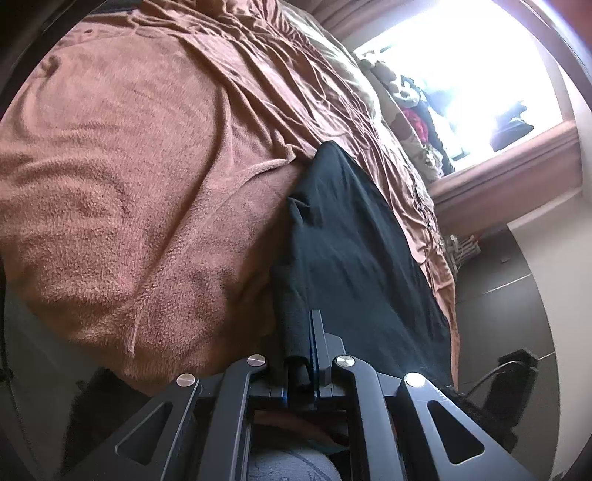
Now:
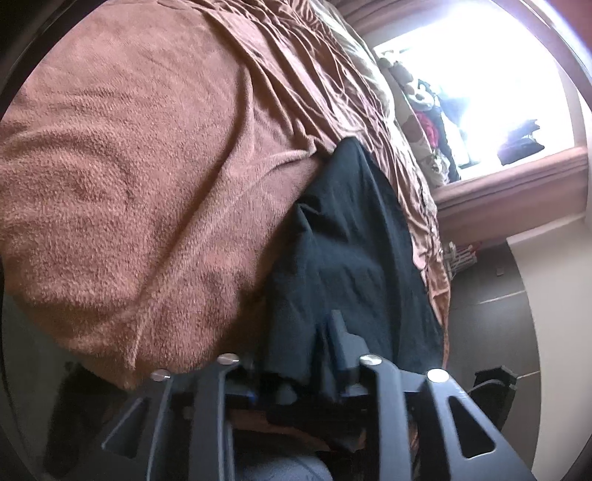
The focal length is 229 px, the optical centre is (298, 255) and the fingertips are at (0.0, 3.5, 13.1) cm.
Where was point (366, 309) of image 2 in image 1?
[362, 302]
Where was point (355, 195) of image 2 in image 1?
[339, 195]
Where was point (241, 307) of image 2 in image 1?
[227, 301]
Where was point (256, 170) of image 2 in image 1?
[235, 181]
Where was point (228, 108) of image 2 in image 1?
[207, 128]
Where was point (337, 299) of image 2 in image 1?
[330, 294]
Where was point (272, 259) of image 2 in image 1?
[256, 258]
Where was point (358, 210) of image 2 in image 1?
[344, 209]
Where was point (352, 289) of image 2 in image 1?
[345, 285]
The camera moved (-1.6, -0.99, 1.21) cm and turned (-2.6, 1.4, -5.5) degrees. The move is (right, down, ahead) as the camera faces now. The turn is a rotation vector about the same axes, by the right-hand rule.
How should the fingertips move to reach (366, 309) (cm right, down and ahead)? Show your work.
In image 1: (362, 302)
Lens distortion: too large to triangulate
Depth ~ 18.5 cm
Right of the camera ~ 5.8 cm
Down from the camera ~ 4.5 cm
From the fingertips = (right, down, depth) - fingertips = (5.8, 4.5, 18.5) - (0.0, 3.5, 13.1) = (5.8, 1.0, 5.4) cm
If I closed now, would that point be between the fingertips? no
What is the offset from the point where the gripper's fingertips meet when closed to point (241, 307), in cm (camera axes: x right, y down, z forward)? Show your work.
In image 1: (227, 301)
Lens distortion: small
Corrected for the turn = (227, 301) rotated by (2.6, -1.4, 5.5) degrees = (218, 283)
Shift in y = 283 - 307 = -24 px
Pixels from centre = 283 - 255 = 28 px
Depth = (focal length * move down - pixels from centre * move ahead) / shift = (229 * (-0.99) - 28 * 1.21) / (-24) = (-226.71 - 33.88) / (-24) = -260.59 / (-24) = 10.9 cm
Right of the camera ~ -2.8 cm
Down from the camera ~ 2.6 cm
From the fingertips = (right, down, depth) - fingertips = (-2.8, 2.6, 10.9) - (0.0, 3.5, 13.1) = (-2.8, -0.9, -2.2) cm
If I closed now, would that point be between the fingertips? maybe
